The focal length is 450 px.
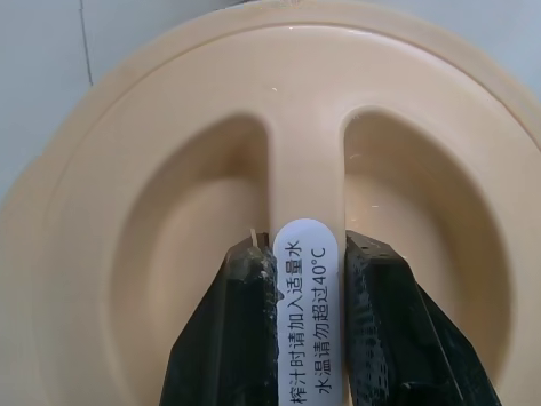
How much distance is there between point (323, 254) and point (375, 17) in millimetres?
59

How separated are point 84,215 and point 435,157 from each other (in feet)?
0.266

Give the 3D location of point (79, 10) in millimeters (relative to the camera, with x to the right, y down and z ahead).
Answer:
(-157, -158, 366)

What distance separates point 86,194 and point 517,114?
0.331 feet

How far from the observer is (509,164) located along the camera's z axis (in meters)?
0.104

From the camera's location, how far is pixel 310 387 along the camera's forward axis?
0.286 feet

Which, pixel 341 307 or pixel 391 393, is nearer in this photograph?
pixel 391 393

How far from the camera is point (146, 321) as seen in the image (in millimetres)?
106

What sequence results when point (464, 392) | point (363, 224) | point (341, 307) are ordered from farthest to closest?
1. point (363, 224)
2. point (341, 307)
3. point (464, 392)

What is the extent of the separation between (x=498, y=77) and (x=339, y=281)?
0.063 meters

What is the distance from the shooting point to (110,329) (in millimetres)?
97

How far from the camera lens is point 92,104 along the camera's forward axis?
0.105 metres

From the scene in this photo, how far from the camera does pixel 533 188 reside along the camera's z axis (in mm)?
103

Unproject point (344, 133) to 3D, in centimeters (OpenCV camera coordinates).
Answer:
(1.7, -1.6, 10.3)

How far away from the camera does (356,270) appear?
0.085 m

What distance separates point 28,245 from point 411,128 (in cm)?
9.1

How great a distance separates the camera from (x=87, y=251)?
9.8 centimetres

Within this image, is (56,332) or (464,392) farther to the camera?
(56,332)

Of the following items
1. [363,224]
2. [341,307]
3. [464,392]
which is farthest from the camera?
[363,224]

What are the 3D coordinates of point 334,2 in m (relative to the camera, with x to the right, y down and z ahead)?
(0.015, -0.048, 0.108)

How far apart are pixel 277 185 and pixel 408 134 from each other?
35 mm

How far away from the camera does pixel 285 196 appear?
94mm
